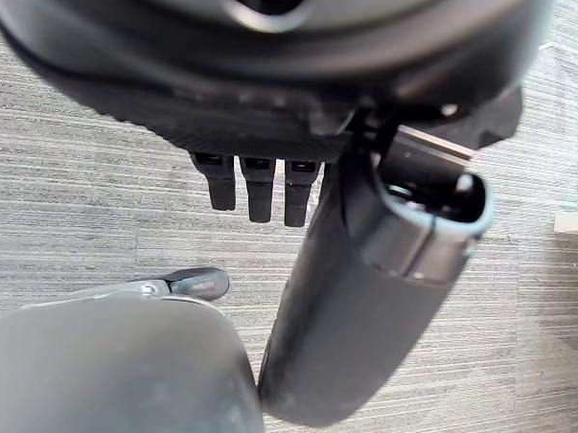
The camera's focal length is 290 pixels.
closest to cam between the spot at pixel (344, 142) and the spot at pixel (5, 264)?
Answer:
the spot at pixel (344, 142)
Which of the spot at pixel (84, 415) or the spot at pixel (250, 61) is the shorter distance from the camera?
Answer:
the spot at pixel (250, 61)
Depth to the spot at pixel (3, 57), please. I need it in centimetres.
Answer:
57.7 cm
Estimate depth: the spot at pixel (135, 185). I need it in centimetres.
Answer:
60.7 cm
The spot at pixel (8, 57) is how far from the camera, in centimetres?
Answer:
57.9 cm
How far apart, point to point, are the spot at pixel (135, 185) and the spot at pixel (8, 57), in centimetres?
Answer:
32.5 cm
